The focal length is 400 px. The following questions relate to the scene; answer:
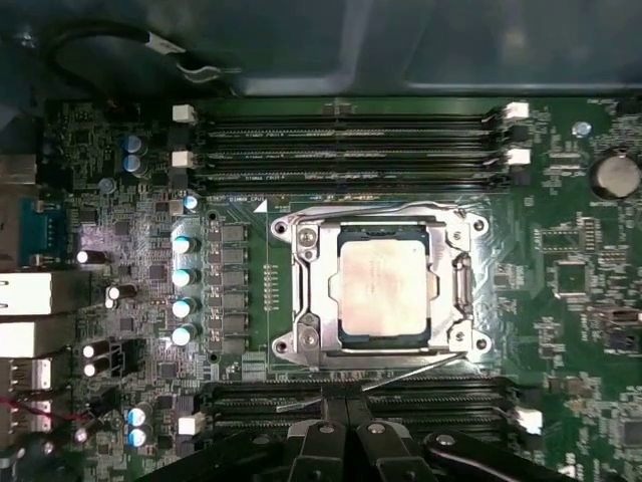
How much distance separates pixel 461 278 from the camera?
0.599 feet

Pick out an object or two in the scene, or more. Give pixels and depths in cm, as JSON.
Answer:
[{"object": "cpu", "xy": [386, 285], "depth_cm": 18.0}, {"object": "dark metal-framed socket", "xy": [301, 291], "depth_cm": 18.3}]

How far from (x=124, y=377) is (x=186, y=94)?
0.132 meters

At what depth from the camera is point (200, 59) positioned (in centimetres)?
16.2

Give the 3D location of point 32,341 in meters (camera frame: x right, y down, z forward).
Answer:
(-0.114, 0.039, 0.157)

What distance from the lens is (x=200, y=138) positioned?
0.176 meters

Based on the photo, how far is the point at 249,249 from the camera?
18.7 centimetres

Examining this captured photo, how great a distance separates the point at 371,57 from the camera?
0.160 metres

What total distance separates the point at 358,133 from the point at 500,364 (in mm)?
128

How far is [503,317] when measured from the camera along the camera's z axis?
7.41 inches

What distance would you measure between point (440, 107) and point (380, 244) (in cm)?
7.2

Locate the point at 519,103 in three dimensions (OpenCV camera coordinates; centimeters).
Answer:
(8.7, -6.2, 17.3)

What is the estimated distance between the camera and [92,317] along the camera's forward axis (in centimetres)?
18.5

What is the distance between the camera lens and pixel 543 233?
19.0cm

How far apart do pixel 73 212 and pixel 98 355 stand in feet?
0.223
